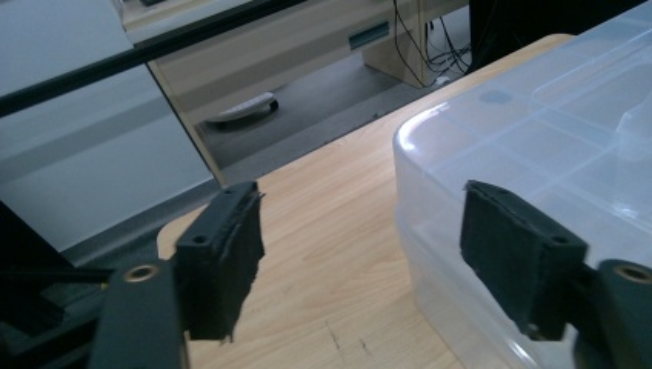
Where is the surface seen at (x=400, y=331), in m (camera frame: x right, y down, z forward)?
(0.066, 0.131, 0.296)

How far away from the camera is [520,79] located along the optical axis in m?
0.224

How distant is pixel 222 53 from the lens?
129.1 centimetres

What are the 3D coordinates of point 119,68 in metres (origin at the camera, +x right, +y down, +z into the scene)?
(-0.544, -0.304, 0.868)

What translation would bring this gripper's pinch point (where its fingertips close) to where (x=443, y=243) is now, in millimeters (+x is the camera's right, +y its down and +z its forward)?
(62, 29, 89)

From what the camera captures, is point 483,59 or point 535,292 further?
point 483,59

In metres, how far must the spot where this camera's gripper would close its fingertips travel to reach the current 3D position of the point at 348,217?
0.300

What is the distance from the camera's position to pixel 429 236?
213 mm

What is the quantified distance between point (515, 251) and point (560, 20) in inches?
57.06

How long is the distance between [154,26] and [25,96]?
481 millimetres

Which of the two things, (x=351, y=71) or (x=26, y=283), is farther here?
(x=351, y=71)

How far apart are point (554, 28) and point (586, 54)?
1.235 meters

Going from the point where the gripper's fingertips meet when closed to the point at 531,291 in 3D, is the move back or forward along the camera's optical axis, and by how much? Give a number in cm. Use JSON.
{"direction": "back", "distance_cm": 4.2}

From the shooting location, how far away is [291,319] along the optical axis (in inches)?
12.96

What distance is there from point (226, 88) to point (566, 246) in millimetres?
1434

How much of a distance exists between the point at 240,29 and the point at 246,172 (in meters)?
0.631

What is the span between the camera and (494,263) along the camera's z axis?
0.283 feet

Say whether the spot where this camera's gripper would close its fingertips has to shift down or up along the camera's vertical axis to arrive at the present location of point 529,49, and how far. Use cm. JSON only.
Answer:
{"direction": "up", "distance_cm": 25.7}

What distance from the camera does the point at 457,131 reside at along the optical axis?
0.200 metres

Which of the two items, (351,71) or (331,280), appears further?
(351,71)

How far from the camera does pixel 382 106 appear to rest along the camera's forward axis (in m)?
1.766

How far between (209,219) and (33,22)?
133.3cm

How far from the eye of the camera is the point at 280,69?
143.6 cm

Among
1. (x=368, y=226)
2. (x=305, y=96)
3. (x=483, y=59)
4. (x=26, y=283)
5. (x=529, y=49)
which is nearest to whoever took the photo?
(x=368, y=226)

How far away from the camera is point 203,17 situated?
3.863 ft

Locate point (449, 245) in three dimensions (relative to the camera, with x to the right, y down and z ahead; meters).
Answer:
(0.073, 0.036, 0.199)

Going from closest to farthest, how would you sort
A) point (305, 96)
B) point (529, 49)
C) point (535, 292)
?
point (535, 292)
point (529, 49)
point (305, 96)
